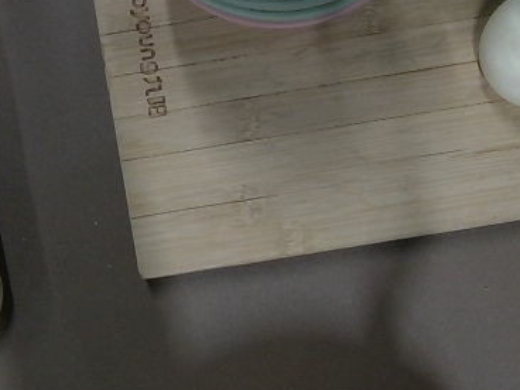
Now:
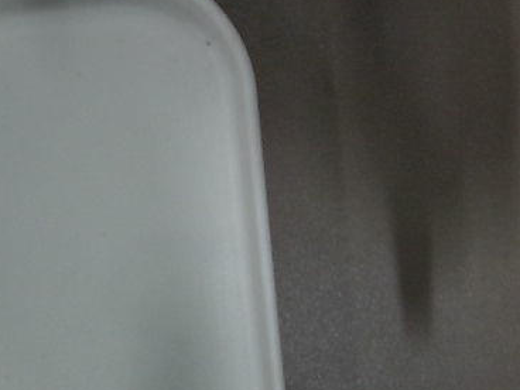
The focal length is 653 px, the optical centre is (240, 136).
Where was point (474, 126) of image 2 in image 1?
[61, 19]
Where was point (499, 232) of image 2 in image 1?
[82, 71]
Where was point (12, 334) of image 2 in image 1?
out of view
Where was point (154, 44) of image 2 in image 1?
out of view
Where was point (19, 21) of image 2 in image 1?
out of view
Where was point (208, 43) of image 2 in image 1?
out of view
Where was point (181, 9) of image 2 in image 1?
out of view
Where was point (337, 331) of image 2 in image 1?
[8, 132]
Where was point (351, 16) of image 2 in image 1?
out of view
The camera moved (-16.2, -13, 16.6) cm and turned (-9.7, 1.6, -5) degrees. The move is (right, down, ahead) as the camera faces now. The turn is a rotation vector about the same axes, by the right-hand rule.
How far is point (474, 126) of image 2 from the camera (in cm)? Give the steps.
Same point in image 1: (61, 19)
Lens distortion: small
With the camera's turn undone = (61, 19) rotated by (9.7, -1.6, 5) degrees = (48, -118)
Parallax in x = 48 − 474 = -426 px
Pixels from centre = 48 − 240 = -192 px
Depth = (focal length × move right − pixels from centre × move ahead) / parallax = (653 × (-16.2) − (-192) × 16.6) / (-426) = (-10578.6 − (-3187.2)) / (-426) = -7391.4 / (-426) = 17.4 cm
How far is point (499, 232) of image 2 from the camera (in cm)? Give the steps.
Same point in image 1: (82, 71)
Lens distortion: small
With the camera's turn undone = (82, 71) rotated by (9.7, -1.6, 5) degrees = (68, -60)
Parallax in x = 68 − 499 = -431 px
Pixels from centre = 68 − 240 = -172 px
Depth = (focal length × move right − pixels from centre × move ahead) / parallax = (653 × (-16.2) − (-172) × 16.6) / (-431) = (-10578.6 − (-2855.2)) / (-431) = -7723.4 / (-431) = 17.9 cm
